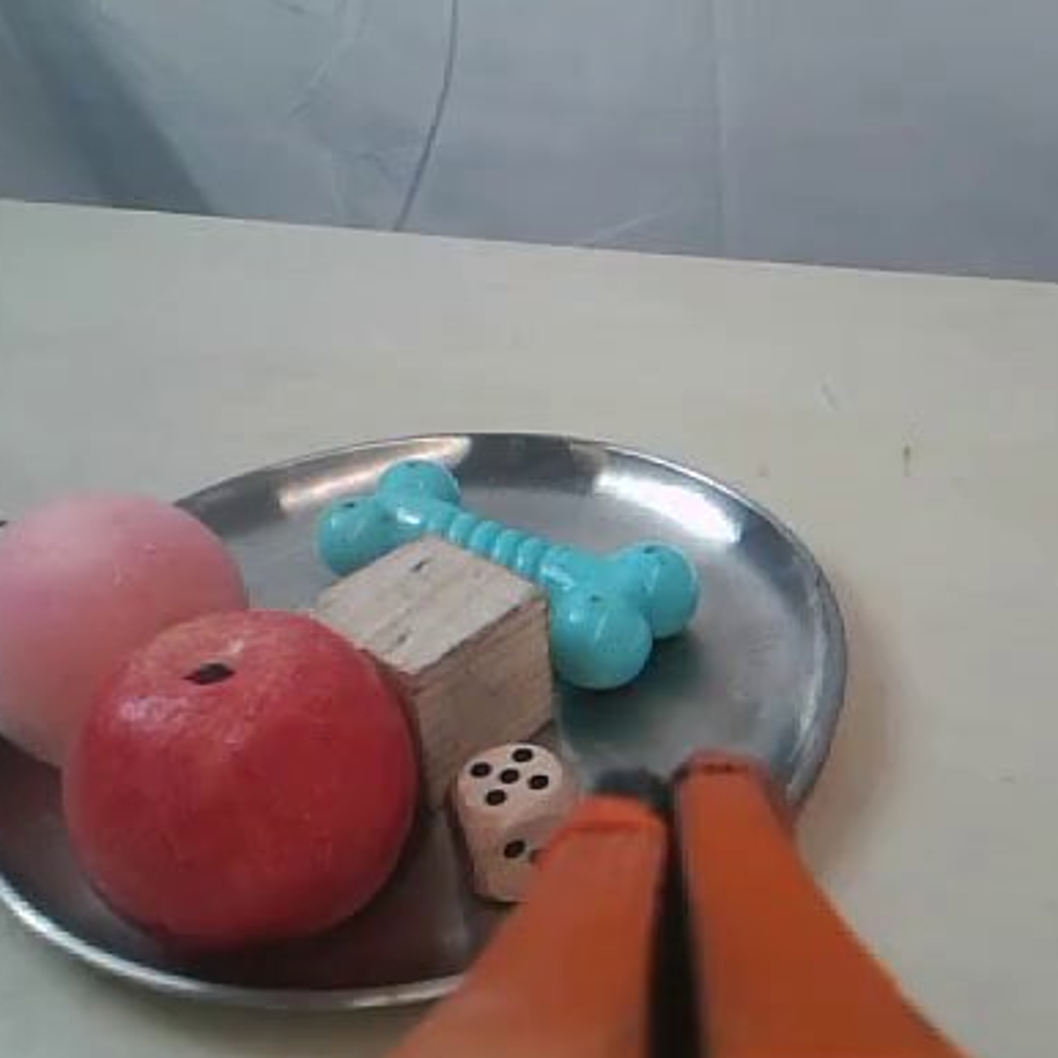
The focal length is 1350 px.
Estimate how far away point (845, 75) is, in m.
0.759
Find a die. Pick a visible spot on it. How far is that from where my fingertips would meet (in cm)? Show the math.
Where the fingertips would meet: at (672, 870), depth ≈ 12.0 cm
Die: at (513, 796), depth ≈ 33.8 cm
Ahead = object depth − fingertip depth = 33.8 − 12.0 = 21.8 cm
Right of the fingertips ≈ -4.1 cm
Down from the fingertips ≈ 3.9 cm
Distance = √(ahead² + right² + down²) = √(21.8² + (-4.1)² + 3.9²) = 22.5 cm
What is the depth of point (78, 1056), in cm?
31.6
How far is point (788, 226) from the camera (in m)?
0.824
